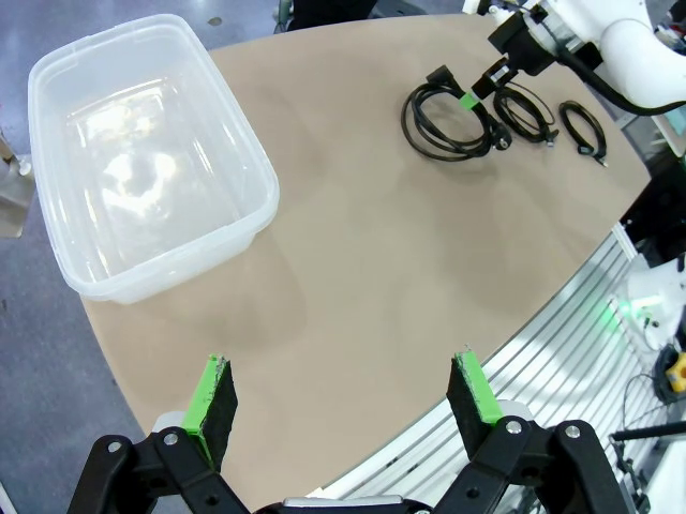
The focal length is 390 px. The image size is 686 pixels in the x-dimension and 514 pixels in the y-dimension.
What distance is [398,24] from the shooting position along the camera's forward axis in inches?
26.79

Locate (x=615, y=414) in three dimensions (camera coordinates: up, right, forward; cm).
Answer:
(-34.2, 61.5, 67.4)

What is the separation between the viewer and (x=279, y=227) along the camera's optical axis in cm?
45.1

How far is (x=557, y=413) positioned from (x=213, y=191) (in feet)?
2.330

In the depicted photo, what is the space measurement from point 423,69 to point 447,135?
160 mm

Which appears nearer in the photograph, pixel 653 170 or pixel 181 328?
pixel 181 328

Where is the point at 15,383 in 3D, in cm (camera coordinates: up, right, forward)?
(-39.6, -106.8, 90.1)

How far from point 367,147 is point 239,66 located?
0.773ft

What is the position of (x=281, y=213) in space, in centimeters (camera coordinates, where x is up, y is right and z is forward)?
(5.9, -7.3, 45.8)

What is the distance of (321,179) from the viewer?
491 mm

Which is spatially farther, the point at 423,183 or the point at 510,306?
the point at 423,183

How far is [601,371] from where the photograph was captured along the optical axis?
701mm

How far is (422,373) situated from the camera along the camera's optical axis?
434mm

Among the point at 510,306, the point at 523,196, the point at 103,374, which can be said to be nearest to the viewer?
the point at 510,306

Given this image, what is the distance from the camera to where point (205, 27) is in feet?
5.519

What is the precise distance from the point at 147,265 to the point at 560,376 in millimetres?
732

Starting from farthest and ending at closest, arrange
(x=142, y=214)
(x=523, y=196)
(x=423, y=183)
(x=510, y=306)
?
(x=523, y=196)
(x=423, y=183)
(x=510, y=306)
(x=142, y=214)

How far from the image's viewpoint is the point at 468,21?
2.533 feet

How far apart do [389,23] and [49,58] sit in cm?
61.3

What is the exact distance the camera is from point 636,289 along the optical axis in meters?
0.770

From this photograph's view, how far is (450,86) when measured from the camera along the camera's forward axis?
22.91 inches

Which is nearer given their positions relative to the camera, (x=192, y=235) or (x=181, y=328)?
(x=181, y=328)

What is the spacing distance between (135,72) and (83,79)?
7.5 centimetres
